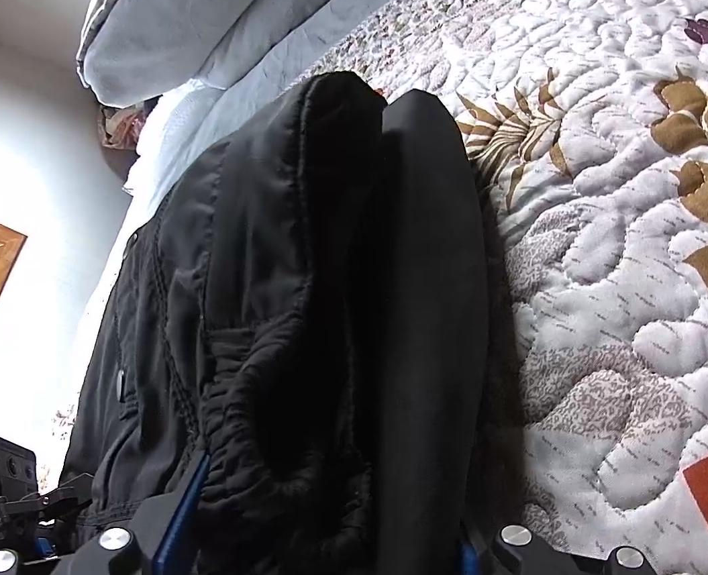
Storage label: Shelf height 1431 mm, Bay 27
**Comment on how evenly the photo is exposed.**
The exposure is uneven, with very bright areas on the left and deep shadows in the dark fabric.

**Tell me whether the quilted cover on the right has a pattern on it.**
Yes, the quilted cover has a floral and leafy pattern.

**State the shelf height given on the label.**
The shelf height is 1431 mm.

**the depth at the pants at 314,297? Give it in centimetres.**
9.4 cm

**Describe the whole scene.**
A black garment lies bunched up on a bed, with parts of a gripper visible along the bottom edge. To the right is a quilted white cover with brown floral patterns, and grey and pale blue bedding is at the top. A pale wall shows on the left.

